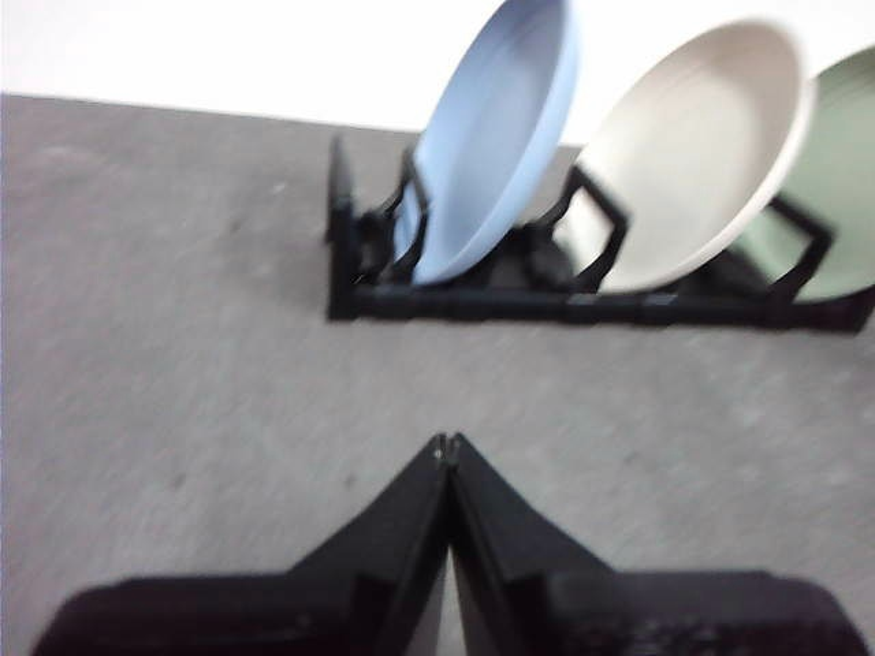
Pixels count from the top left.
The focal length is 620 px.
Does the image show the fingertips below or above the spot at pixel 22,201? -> Below
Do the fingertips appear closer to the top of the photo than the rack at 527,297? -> No
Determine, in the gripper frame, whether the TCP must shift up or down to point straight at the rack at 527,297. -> Down
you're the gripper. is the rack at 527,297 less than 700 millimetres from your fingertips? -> Yes
